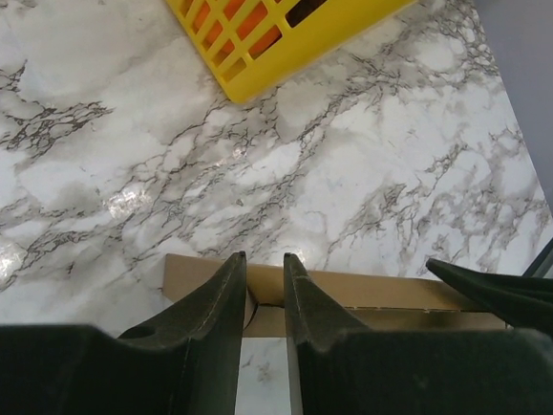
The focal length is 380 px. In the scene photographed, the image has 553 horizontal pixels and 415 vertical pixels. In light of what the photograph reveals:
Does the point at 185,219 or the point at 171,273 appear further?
the point at 185,219

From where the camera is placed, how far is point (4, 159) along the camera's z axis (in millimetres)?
233

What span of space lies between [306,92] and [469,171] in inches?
10.46

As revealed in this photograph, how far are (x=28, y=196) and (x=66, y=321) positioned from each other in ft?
0.274

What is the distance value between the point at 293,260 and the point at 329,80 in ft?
0.960

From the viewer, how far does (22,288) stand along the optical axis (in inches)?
9.01

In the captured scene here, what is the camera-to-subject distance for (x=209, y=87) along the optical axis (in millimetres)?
313

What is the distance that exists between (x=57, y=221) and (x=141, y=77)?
12.2 cm

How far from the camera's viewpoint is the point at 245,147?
0.323 meters

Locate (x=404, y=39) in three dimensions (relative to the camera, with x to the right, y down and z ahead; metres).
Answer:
(0.156, -0.205, 0.457)

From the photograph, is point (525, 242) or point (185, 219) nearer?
point (185, 219)

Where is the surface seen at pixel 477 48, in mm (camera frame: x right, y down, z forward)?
(292, -232, 542)

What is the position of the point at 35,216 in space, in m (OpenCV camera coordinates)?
(-0.154, 0.006, 0.238)

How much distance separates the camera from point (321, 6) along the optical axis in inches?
7.26

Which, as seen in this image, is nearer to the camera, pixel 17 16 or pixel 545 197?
pixel 17 16

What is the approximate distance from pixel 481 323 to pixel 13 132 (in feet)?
1.015

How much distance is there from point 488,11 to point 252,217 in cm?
54.0

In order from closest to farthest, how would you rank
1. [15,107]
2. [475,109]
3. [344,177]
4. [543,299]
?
[543,299], [15,107], [344,177], [475,109]

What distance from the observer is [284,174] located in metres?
0.340

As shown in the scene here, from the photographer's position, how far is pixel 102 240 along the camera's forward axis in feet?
0.839

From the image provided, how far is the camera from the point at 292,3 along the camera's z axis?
0.197 metres

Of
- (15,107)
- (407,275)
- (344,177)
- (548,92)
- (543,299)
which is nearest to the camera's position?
(543,299)

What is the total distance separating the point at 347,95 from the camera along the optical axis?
1.289 ft
